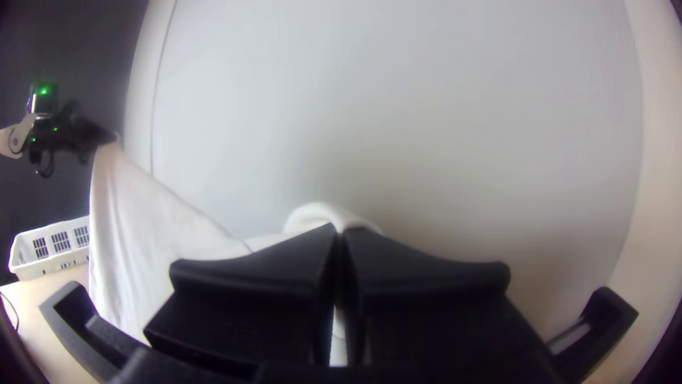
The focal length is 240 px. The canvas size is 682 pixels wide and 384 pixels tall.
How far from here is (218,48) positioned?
0.663m

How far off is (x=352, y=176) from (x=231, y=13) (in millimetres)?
666

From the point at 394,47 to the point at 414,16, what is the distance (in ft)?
0.295

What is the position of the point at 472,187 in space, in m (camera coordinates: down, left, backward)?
(0.048, -0.255, -0.429)

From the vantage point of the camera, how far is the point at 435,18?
42.3 cm

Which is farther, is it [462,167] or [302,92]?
[302,92]

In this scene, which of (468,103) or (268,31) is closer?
(468,103)

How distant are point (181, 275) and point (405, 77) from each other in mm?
489

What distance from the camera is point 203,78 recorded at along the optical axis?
0.698m

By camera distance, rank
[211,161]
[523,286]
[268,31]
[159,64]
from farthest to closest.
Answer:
[159,64], [211,161], [268,31], [523,286]

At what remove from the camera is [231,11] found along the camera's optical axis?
63.8 cm

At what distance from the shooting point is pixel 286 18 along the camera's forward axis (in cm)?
55.2

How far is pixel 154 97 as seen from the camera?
0.887 meters

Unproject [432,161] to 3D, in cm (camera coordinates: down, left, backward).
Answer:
(-0.2, -17.7, -45.3)

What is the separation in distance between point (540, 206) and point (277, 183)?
2.019 feet

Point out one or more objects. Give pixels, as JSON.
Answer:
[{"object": "white basket", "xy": [54, 245]}]

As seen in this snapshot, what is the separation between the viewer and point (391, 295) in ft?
0.122

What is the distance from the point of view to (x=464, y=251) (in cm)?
44.2
